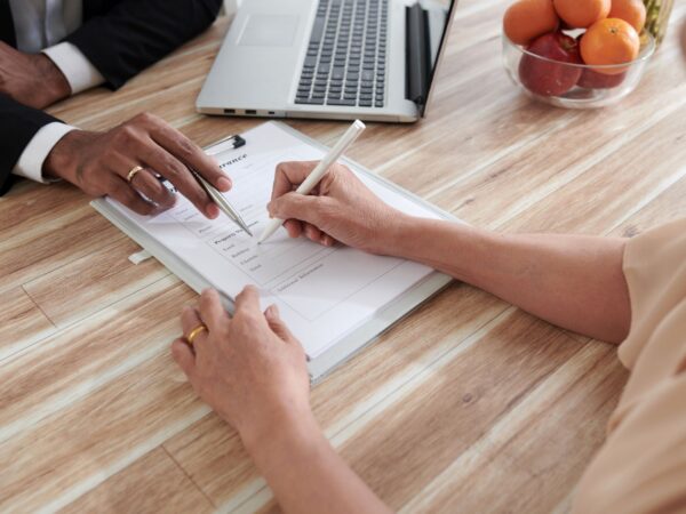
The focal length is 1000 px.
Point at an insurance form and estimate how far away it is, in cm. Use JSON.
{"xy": [285, 260], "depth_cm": 95.7}
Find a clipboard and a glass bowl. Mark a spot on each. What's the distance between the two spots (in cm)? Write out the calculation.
Clipboard: at (345, 340), depth ≈ 88.4 cm
Glass bowl: at (576, 77), depth ≈ 115.5 cm
Difference in the image plane ≈ 38.8 cm
Depth difference = 115.5 − 88.4 = 27.1 cm
Distance = √(difference in the image plane² + depth difference²) = √(38.8² + 27.1²) = 47.3 cm
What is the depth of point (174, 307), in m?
0.924
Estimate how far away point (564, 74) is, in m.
1.149
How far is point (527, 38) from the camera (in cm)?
116.7
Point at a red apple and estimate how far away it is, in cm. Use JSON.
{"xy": [551, 65], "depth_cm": 114.8}
